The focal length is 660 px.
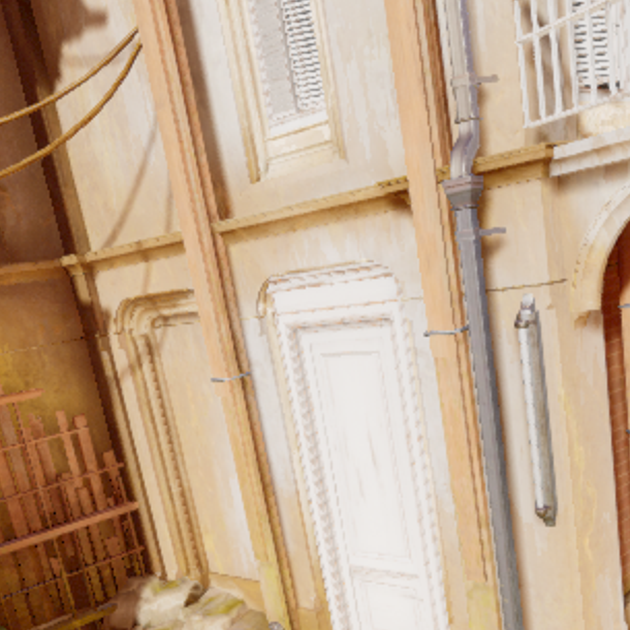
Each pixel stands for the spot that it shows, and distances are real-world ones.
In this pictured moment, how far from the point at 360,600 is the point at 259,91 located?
5235mm

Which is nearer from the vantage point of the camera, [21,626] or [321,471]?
[321,471]

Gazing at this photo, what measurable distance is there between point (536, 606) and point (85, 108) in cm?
697

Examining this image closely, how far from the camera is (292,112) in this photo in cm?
665

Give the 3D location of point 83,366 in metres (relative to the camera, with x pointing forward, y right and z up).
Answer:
(8.21, -2.75, -0.69)

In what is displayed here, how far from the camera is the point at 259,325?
6.67m

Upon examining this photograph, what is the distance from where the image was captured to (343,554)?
6.69m

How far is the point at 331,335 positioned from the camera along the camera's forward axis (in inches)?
251

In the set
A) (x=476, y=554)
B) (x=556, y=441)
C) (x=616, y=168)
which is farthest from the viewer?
(x=476, y=554)

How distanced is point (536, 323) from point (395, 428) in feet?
6.18

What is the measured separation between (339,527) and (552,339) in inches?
124

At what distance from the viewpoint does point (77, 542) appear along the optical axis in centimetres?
785

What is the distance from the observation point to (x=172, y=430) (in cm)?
820

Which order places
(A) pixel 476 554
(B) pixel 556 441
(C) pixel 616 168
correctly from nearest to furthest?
(C) pixel 616 168
(B) pixel 556 441
(A) pixel 476 554

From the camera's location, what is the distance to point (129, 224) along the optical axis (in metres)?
7.89

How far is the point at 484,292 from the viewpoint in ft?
15.8

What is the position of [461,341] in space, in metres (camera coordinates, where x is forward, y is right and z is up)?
(5.13, 1.16, -0.24)

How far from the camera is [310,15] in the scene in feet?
21.0

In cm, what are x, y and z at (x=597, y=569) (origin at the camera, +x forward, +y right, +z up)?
(505, 236, -211)

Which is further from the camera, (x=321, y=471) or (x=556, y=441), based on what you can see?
(x=321, y=471)

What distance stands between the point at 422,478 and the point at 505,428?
1098 millimetres

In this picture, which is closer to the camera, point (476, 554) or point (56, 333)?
point (476, 554)

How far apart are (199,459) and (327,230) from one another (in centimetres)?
362
